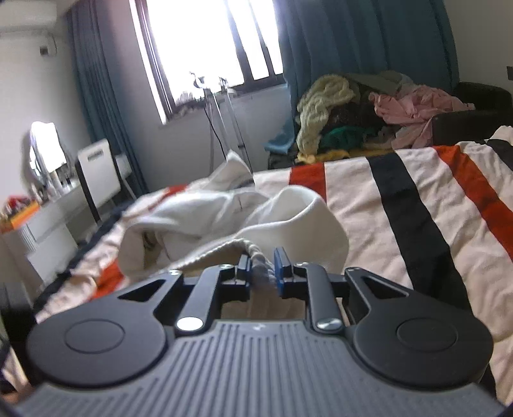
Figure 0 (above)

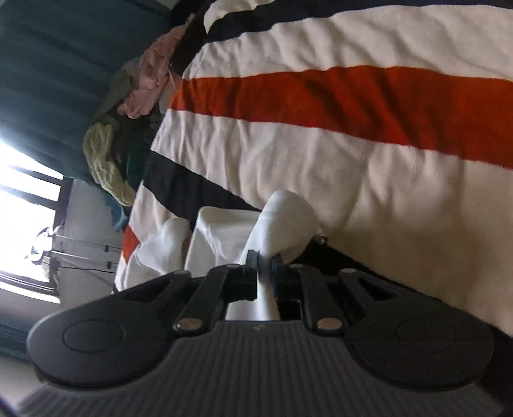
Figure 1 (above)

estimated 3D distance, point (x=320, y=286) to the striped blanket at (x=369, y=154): 16.0 cm
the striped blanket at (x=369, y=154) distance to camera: 19.7 cm
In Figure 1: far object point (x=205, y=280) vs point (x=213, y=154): point (x=213, y=154)
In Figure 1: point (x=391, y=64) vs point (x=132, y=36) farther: point (x=132, y=36)
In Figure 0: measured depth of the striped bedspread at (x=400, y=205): 39.9 cm
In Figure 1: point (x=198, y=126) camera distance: 43.2 cm
